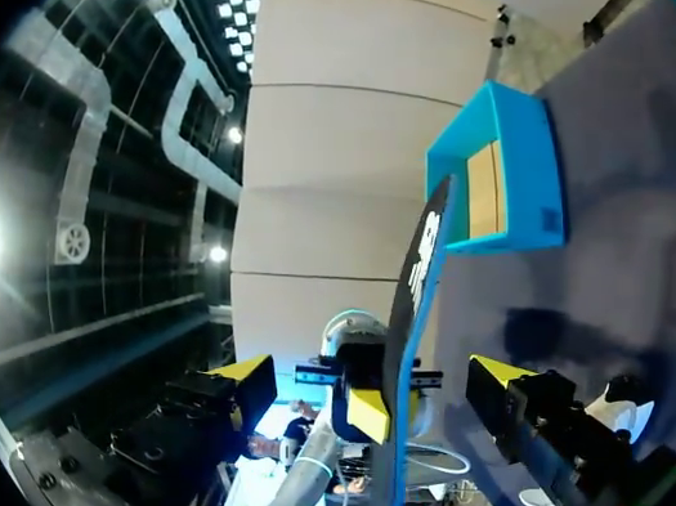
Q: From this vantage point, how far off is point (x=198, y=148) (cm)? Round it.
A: 463 cm.
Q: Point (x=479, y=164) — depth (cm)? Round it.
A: 65 cm.
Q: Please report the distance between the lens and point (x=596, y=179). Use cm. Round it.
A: 26 cm.
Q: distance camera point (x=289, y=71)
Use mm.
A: 1661 mm.
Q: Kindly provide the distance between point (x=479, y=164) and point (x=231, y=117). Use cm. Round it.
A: 563 cm.
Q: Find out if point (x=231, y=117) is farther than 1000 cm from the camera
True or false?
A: False.
